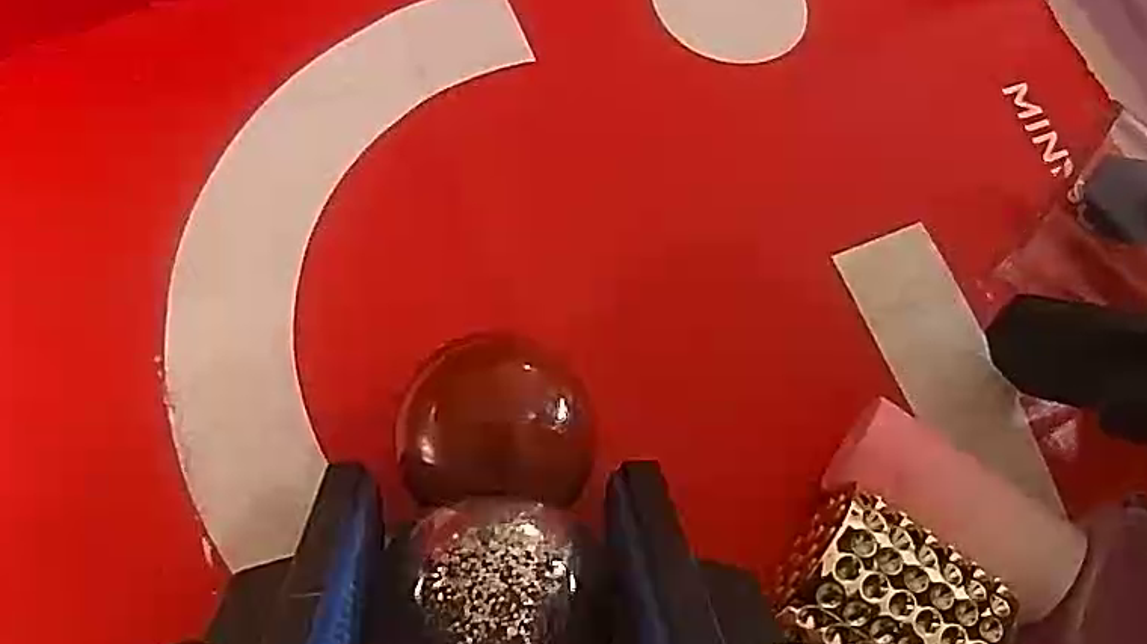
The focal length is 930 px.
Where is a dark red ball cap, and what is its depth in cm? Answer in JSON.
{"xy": [497, 424], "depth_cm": 11.4}
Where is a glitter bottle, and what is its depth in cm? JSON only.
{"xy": [497, 590], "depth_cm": 9.9}
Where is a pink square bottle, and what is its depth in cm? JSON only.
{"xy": [1138, 605], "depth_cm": 10.5}
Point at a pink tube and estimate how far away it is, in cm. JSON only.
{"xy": [965, 499], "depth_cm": 11.5}
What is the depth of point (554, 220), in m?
0.151
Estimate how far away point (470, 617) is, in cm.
9.8
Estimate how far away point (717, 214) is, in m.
0.154
